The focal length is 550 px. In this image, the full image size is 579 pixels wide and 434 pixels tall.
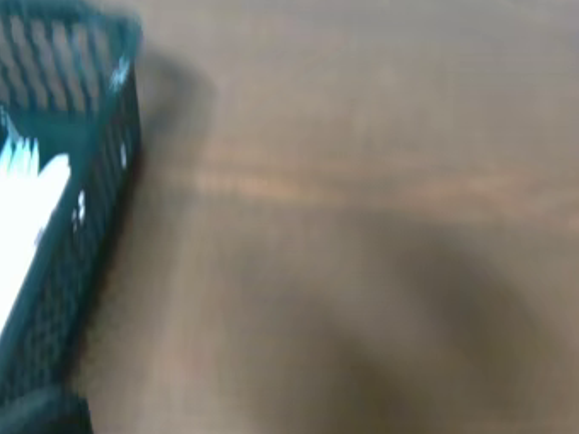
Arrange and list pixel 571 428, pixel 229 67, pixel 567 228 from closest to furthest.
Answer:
pixel 571 428, pixel 567 228, pixel 229 67

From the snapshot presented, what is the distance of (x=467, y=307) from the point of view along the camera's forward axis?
1.040ft

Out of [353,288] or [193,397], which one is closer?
[193,397]

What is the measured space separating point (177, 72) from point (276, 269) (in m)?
0.184

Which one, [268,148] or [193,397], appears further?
[268,148]

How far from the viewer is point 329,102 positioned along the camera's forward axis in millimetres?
413

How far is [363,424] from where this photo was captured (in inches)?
10.93

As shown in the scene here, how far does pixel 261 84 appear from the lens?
421 millimetres

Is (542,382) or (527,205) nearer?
(542,382)

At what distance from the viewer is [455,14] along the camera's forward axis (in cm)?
48.3

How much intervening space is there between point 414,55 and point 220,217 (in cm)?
21.9

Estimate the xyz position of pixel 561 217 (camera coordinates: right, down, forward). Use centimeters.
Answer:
(18.4, 0.0, 35.8)

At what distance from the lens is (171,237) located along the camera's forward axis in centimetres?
34.1

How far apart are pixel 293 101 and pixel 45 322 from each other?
0.232 m

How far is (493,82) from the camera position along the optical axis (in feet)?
1.421

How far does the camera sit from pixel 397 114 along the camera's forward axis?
1.340ft

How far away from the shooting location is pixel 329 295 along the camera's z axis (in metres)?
0.320

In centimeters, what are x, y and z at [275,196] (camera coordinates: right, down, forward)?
(-0.8, -1.3, 36.1)

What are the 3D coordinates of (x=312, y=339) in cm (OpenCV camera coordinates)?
(1.3, 6.8, 30.4)

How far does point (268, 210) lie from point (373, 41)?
192mm

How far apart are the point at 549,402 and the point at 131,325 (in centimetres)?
23.1

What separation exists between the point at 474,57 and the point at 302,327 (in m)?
0.282

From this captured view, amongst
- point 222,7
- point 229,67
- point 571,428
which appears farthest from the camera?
point 222,7
